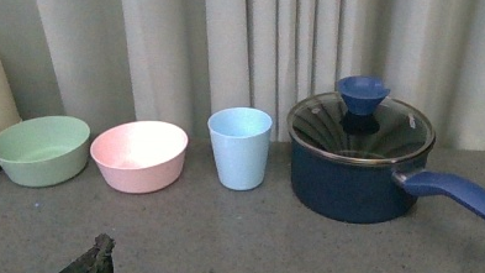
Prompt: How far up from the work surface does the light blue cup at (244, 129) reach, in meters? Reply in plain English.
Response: In this pose, the height of the light blue cup at (244, 129) is 0.082m.

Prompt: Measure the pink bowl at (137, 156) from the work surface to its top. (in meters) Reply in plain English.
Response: As it sits, the pink bowl at (137, 156) is 0.045m tall.

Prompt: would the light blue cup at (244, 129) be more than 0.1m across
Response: No.

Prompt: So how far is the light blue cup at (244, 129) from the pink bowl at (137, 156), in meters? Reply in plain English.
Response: As the crow flies, the light blue cup at (244, 129) to the pink bowl at (137, 156) is 0.150m.

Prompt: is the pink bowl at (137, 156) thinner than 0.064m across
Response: No.

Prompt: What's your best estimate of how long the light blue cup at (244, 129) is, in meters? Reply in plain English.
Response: In real life, the light blue cup at (244, 129) is about 0.106m long.

